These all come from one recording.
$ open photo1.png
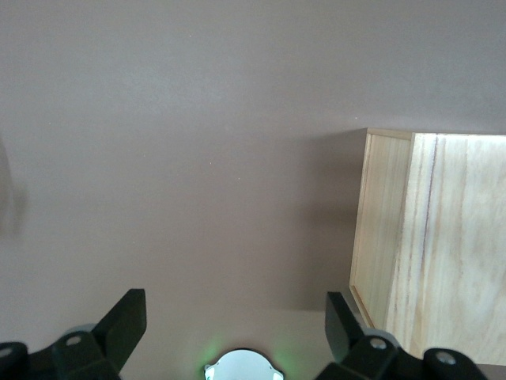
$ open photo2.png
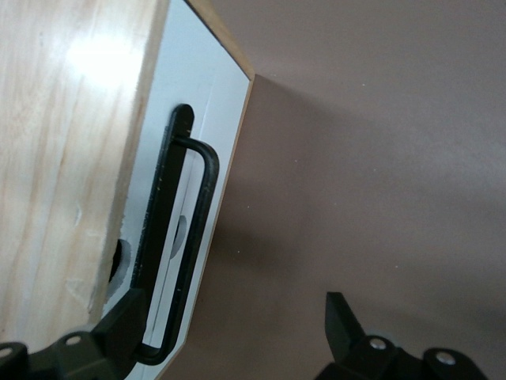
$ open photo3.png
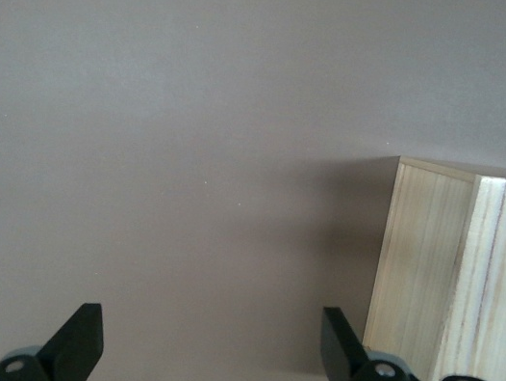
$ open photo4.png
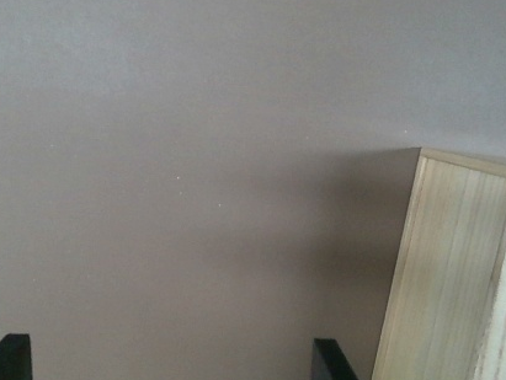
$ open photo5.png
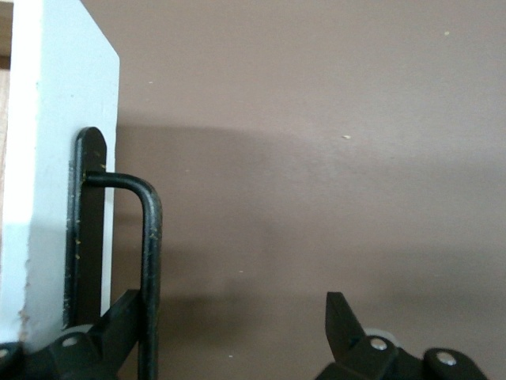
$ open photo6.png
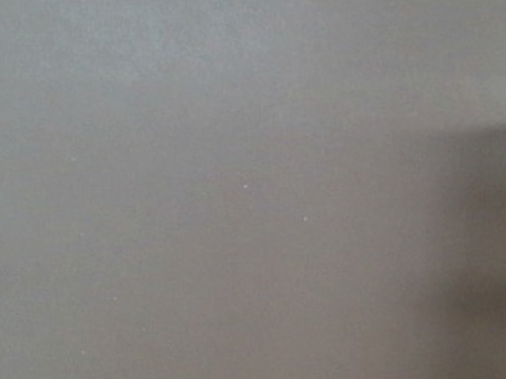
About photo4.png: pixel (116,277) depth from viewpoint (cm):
65
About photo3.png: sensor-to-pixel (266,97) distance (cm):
60
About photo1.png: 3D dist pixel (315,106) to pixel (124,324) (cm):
55
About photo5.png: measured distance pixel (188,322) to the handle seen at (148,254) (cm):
18
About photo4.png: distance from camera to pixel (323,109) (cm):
63
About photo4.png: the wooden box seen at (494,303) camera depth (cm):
46
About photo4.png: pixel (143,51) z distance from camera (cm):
60
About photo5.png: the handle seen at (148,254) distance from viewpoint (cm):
14
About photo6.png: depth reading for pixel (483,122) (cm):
59
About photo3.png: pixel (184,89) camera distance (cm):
59
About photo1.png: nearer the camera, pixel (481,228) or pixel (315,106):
pixel (481,228)
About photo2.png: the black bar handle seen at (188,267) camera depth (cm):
21
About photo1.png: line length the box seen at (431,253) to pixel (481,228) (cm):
7
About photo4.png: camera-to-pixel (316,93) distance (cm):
63
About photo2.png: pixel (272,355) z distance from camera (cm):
37
